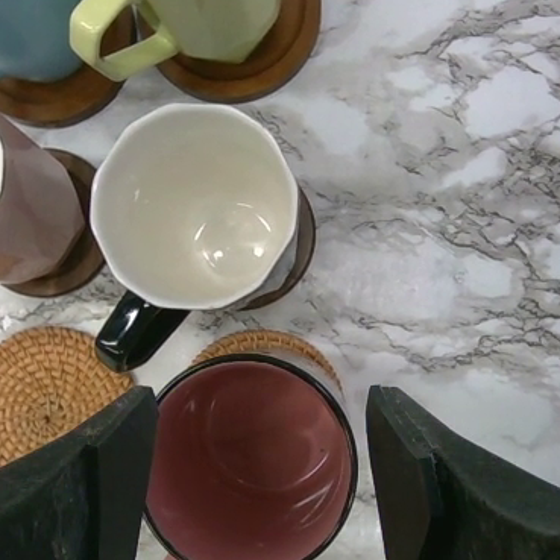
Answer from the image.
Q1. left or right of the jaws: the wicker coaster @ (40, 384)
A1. Left for the wicker coaster @ (40, 384).

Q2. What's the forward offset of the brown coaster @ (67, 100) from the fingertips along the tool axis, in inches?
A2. 9.8 inches ahead.

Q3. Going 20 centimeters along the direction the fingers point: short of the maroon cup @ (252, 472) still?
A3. No.

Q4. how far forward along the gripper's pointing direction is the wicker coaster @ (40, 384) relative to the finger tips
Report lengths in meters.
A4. 0.119 meters more.

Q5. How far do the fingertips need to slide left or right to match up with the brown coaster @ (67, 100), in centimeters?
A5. 12.1 centimeters to the left, approximately.

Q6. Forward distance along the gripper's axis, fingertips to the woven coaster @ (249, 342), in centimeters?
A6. Approx. 13.3 centimeters.

